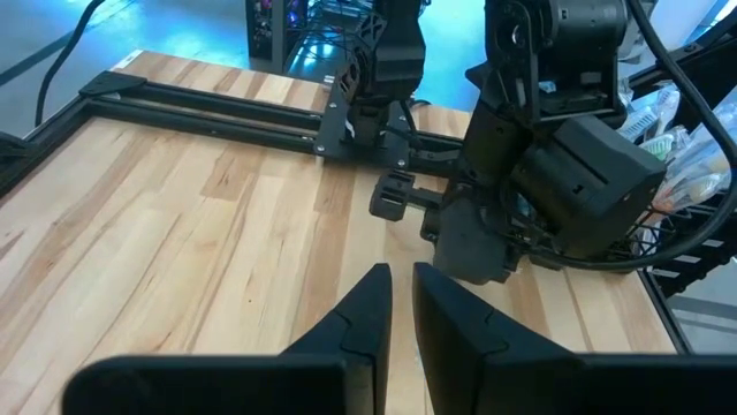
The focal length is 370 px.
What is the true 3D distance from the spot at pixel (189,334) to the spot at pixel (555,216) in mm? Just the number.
303

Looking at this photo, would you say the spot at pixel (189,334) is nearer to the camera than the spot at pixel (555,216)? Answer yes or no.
no

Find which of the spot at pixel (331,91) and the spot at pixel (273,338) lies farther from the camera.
spot at pixel (331,91)

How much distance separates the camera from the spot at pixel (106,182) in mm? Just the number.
420

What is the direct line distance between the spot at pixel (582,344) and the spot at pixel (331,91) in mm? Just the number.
472

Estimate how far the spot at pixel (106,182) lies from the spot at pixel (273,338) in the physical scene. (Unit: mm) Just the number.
273

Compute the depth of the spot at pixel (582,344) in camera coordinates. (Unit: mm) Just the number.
378

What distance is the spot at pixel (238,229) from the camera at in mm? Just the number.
405

